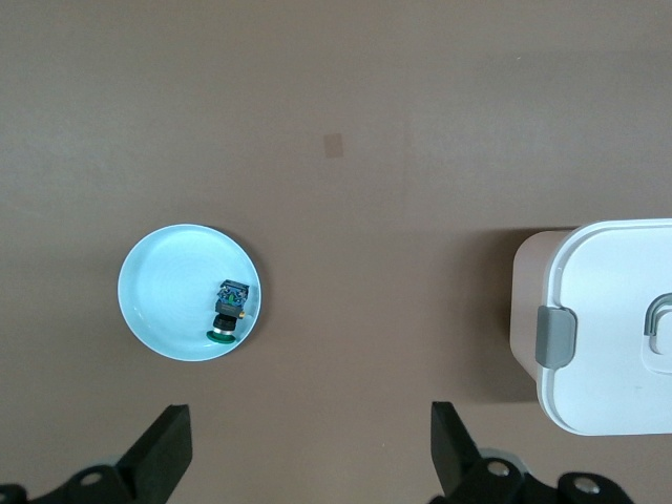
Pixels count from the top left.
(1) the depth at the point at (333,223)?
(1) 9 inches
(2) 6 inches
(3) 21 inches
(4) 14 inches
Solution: 3
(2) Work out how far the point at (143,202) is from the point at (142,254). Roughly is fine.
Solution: 3 inches
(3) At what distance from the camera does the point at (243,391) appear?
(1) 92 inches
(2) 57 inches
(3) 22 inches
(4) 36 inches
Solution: 3
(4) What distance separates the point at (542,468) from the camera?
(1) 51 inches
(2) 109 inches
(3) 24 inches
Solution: 3
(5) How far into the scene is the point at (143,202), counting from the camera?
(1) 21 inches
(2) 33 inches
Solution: 1
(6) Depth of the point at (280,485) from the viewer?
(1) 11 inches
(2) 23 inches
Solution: 2
